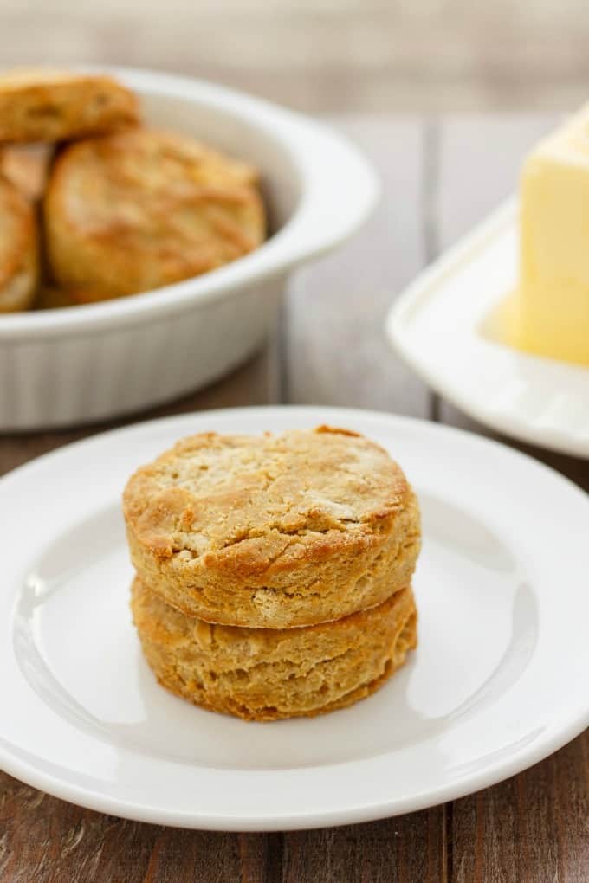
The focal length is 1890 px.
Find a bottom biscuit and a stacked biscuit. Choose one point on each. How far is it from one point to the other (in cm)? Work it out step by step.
Bottom biscuit: at (274, 658), depth ≈ 41.1 cm
Stacked biscuit: at (272, 570), depth ≈ 40.0 cm
Offset across the image ≈ 2.0 cm
Depth offset = 41.1 - 40.0 = 1.1 cm
Distance = √(offset across the image² + depth offset²) = √(2.0² + 1.1²) = 2.3 cm
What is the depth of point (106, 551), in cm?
47.4
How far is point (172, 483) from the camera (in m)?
0.432
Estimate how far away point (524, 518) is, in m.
0.467
